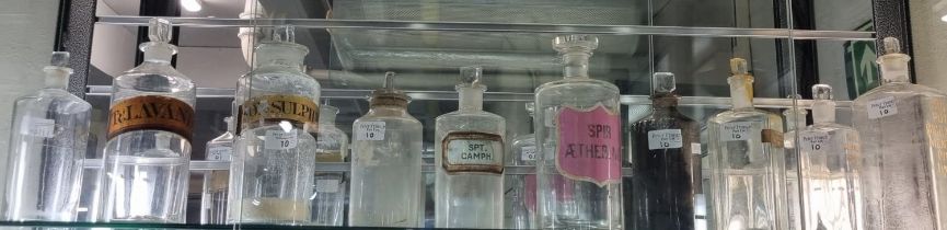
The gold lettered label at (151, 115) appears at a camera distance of 1.43 m.
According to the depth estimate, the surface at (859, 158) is 1.56 m from the camera.
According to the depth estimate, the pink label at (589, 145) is 1.43 m from the camera.
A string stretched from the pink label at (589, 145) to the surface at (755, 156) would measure 0.23 m.
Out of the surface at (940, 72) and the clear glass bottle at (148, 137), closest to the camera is the clear glass bottle at (148, 137).
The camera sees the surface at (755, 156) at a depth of 1.54 m.
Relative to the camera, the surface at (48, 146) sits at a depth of 1.54 m.
